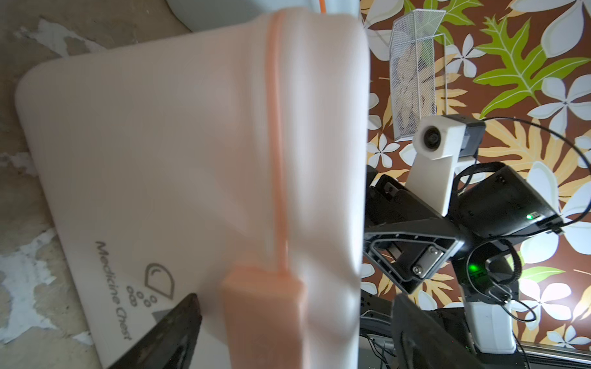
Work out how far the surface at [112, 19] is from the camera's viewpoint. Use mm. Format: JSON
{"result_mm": 141}
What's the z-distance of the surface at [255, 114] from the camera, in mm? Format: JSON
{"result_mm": 65}
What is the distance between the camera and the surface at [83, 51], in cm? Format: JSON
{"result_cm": 12.6}
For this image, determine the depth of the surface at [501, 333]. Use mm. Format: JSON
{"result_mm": 321}
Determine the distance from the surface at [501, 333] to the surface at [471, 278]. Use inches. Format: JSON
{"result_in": 6.2}
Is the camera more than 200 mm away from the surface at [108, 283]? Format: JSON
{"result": false}
